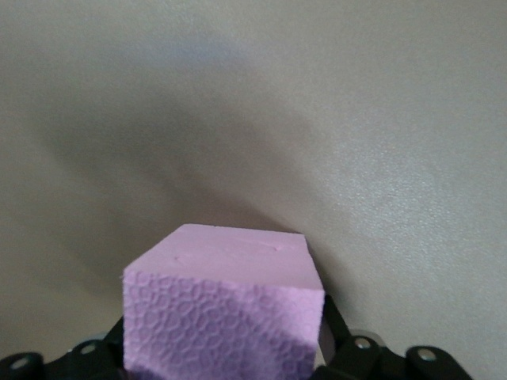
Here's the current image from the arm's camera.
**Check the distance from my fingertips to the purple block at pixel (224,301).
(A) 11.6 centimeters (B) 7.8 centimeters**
B

